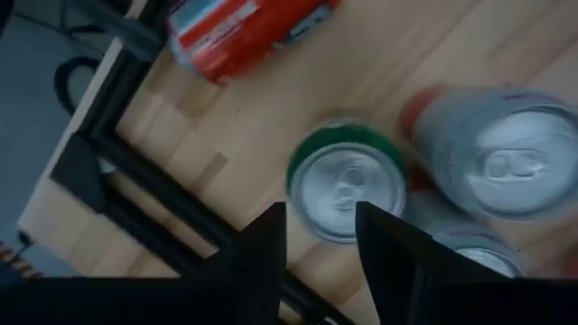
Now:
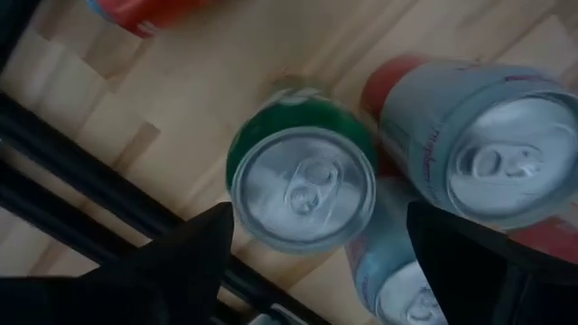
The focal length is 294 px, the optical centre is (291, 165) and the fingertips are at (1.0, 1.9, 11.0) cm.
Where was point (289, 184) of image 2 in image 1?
[334, 186]
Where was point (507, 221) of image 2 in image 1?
[527, 217]
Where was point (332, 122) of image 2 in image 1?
[366, 138]
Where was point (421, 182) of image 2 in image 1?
[445, 185]
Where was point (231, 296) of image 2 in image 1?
[289, 312]
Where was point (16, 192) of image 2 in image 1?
[122, 209]
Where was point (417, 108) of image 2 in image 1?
[439, 127]
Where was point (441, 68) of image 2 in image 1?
[460, 94]
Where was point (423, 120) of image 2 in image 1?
[441, 135]
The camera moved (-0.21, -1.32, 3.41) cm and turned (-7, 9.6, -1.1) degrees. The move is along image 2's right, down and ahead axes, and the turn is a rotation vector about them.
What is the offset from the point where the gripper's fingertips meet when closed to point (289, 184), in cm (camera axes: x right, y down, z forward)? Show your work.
Same point in image 1: (334, 186)
Lens distortion: small
With the camera's turn undone = (334, 186) rotated by (7, -9.6, 1.1) degrees = (284, 150)
Disparity in y = 150 - 184 = -34 px
Pixels from centre = 150 - 165 = -15 px
Depth = (focal length × move down - pixels from centre × move ahead) / disparity = (294 × (-1.32) - (-15) × 3.41) / (-34) = (-388.08 - (-51.15)) / (-34) = -336.93 / (-34) = 9.9 cm
Right of the camera = (x - centre x) × depth / focal length = (289 - 291) × 9.9 / 294 = -0.1 cm
Down from the camera = (y - centre y) × depth / focal length = (184 - 165) × 9.9 / 294 = 0.6 cm
Offset = (right, down, depth) - fingertips = (-0.1, 0.6, 9.9) - (1.0, 1.9, 11.0) = (-1.1, -1.3, -1.1) cm
Is that point where the fingertips would close? maybe
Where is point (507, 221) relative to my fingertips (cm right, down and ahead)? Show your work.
Same point in image 1: (527, 217)
Lens distortion: small
With the camera's turn undone = (527, 217) rotated by (7, -9.6, 1.1) degrees = (452, 180)
Disparity in x = 452 - 507 = -55 px
Pixels from centre = 452 - 291 = 161 px
Depth = (focal length × move right - pixels from centre × move ahead) / disparity = (294 × (-0.21) - 161 × 3.41) / (-55) = (-61.74 - 549.01) / (-55) = -610.75 / (-55) = 11.1 cm
Right of the camera ≈ 8.3 cm
Down from the camera ≈ 2.2 cm
Offset = (right, down, depth) - fingertips = (8.3, 2.2, 11.1) - (1.0, 1.9, 11.0) = (7.3, 0.3, 0.1) cm
Is that point where the fingertips would close? no
